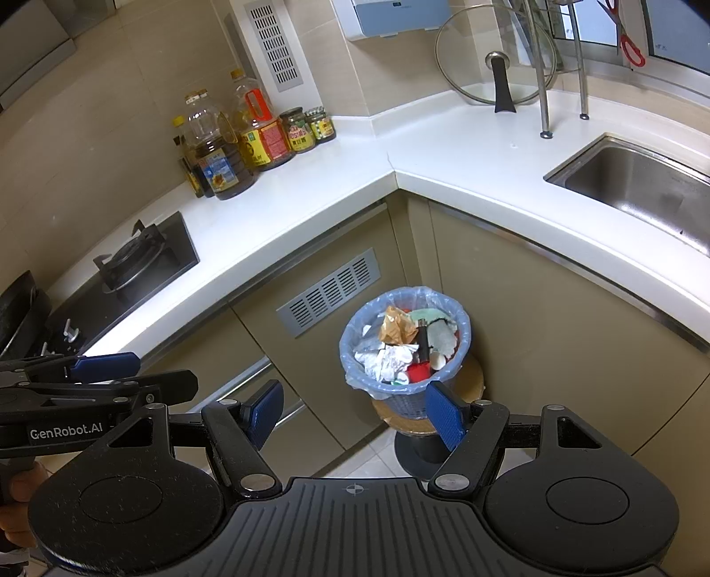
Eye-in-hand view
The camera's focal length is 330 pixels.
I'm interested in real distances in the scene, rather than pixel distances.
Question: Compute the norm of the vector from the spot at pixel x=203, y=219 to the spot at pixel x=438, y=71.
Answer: The distance of the spot at pixel x=203, y=219 from the spot at pixel x=438, y=71 is about 29 inches.

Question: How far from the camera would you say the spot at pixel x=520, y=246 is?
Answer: The depth at the spot at pixel x=520, y=246 is 17 inches.

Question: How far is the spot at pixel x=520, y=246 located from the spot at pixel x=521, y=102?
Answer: Measured in 3D, the distance from the spot at pixel x=520, y=246 to the spot at pixel x=521, y=102 is 25 inches.

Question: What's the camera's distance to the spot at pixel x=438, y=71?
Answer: By my estimate, the spot at pixel x=438, y=71 is 29 inches from the camera.

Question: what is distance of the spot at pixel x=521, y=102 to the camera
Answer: The spot at pixel x=521, y=102 appears at a camera distance of 29 inches.

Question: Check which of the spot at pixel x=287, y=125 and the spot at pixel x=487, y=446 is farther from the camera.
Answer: Of the pair the spot at pixel x=287, y=125 and the spot at pixel x=487, y=446, the one farther out is the spot at pixel x=287, y=125.

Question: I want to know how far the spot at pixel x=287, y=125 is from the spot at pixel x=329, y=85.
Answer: Between the spot at pixel x=287, y=125 and the spot at pixel x=329, y=85, the distance is 6 inches.

